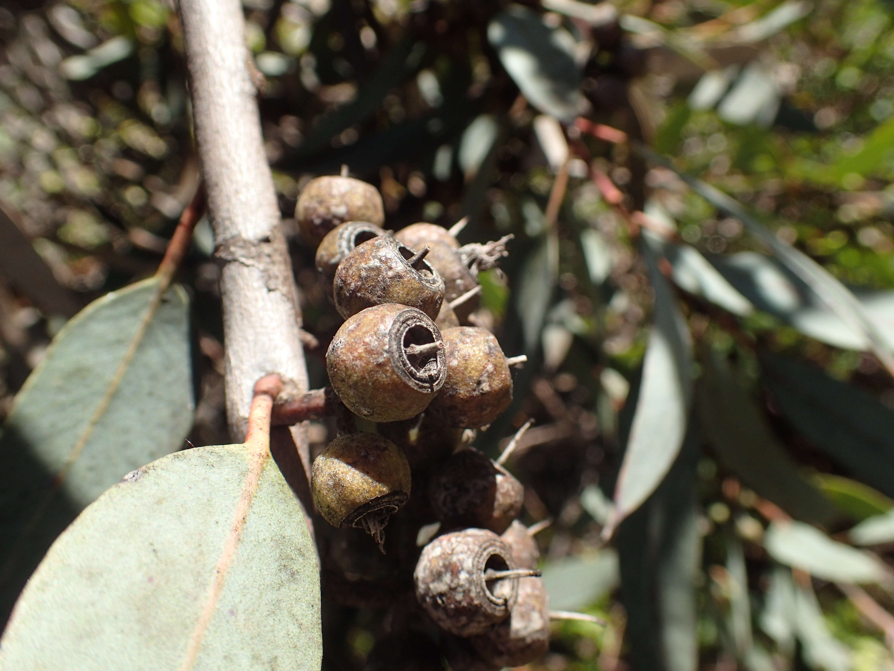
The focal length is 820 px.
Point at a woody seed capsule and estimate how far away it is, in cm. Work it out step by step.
Location: (386, 362)
Edges: (340, 398), (434, 325)
Span in pixels = sqrt((434 - 340)**2 + (398 - 325)**2) = 119 px
Real span ~ 1.1 cm
Distance from the camera = focal length * real span / span in pixels = 820 * 1.1 / 119 = 7.6 cm
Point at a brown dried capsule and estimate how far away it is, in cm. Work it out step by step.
Location: (468, 581)
Edges: (419, 602), (514, 560)
Span in pixels = sqrt((514 - 419)**2 + (602 - 560)**2) = 104 px
Real span ~ 1.0 cm
Distance from the camera = focal length * real span / span in pixels = 820 * 1.0 / 104 = 7.9 cm
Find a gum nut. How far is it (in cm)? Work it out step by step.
Location: (335, 206)
Edges: (295, 215), (380, 195)
Span in pixels = sqrt((380 - 295)**2 + (215 - 195)**2) = 87 px
Real span ~ 1.0 cm
Distance from the camera = focal length * real span / span in pixels = 820 * 1.0 / 87 = 9.4 cm
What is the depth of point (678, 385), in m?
0.12
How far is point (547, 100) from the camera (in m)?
0.13
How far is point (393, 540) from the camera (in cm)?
8.9
